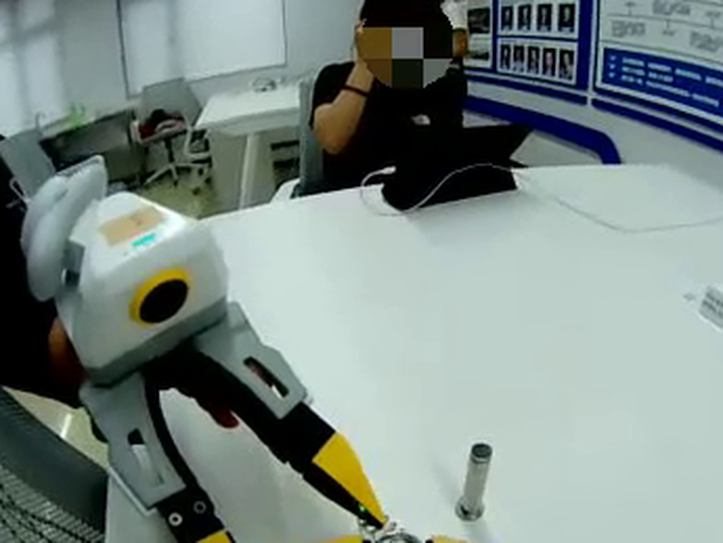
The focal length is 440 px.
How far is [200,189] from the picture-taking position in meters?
3.607

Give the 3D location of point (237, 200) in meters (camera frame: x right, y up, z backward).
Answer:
(-0.829, 0.490, -2.868)

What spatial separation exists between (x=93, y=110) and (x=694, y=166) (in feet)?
16.226

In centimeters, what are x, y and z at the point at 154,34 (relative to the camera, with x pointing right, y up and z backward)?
(-205.7, 238.5, -356.3)

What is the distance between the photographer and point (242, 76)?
4.043 meters

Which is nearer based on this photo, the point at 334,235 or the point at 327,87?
the point at 334,235

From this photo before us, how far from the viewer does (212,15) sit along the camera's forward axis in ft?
12.033

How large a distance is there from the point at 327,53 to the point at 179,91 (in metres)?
1.535

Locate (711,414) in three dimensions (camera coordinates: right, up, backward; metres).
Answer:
(0.280, -0.105, -0.258)

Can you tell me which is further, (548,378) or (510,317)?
(510,317)

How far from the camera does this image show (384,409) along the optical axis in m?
0.305

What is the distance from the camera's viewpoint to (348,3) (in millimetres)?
4006

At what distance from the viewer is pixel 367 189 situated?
0.742m

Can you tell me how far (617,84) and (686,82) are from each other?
0.545 meters

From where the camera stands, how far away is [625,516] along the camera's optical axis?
0.202 m

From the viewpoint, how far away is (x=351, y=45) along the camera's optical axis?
4223 mm

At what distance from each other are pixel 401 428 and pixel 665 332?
28.3cm

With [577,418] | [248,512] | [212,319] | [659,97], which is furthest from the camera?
[659,97]

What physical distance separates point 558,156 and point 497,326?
3086 millimetres

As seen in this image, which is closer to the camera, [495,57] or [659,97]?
[659,97]

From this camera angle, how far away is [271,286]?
1.554ft

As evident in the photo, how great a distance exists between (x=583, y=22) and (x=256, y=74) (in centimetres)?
304.6

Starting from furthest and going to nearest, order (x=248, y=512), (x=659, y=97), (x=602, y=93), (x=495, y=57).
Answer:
(x=495, y=57), (x=602, y=93), (x=659, y=97), (x=248, y=512)
